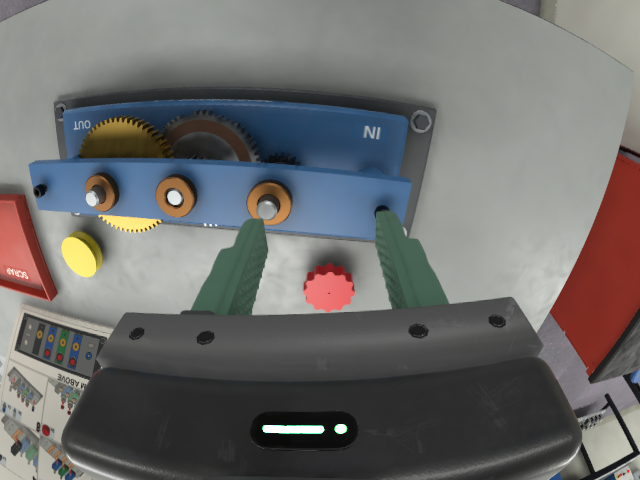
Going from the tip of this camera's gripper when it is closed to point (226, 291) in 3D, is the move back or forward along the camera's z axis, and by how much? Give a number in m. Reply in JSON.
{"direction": "back", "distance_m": 0.056}

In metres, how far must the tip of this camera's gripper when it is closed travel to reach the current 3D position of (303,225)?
0.04

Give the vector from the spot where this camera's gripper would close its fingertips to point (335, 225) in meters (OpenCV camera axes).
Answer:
(0.009, -0.005, 0.034)

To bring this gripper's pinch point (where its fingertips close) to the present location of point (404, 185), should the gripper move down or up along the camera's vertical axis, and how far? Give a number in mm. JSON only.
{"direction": "up", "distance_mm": 28}

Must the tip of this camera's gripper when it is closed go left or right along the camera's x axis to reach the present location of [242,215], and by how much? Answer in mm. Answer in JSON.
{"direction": "left", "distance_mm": 49}

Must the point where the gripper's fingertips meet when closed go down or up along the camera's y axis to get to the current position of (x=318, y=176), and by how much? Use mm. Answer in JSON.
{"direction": "up", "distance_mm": 32}

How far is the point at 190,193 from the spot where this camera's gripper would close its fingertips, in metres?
0.08

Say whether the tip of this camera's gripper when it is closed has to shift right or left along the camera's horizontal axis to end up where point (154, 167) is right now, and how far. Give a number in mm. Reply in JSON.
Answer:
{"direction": "left", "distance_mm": 104}

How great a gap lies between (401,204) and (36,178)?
10.80 inches

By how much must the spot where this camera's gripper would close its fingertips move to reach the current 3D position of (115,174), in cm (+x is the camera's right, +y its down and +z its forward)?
(-13.6, -3.9, 1.6)

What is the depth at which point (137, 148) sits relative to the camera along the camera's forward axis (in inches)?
7.63

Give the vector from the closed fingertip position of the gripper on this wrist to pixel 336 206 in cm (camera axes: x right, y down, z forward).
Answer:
(1.0, -1.6, 2.7)

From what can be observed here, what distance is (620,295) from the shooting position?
46.1 cm

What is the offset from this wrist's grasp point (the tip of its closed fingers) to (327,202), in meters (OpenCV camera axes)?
(0.004, -0.018, 0.026)

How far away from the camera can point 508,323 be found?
2.63 inches

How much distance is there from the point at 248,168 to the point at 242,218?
3.3 cm

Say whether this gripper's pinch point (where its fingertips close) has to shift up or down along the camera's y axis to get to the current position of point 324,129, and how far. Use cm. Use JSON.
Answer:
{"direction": "up", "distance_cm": 7.5}

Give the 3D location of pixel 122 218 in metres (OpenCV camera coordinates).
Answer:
(-0.158, -0.017, 0.221)

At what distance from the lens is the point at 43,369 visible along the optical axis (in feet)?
1.01
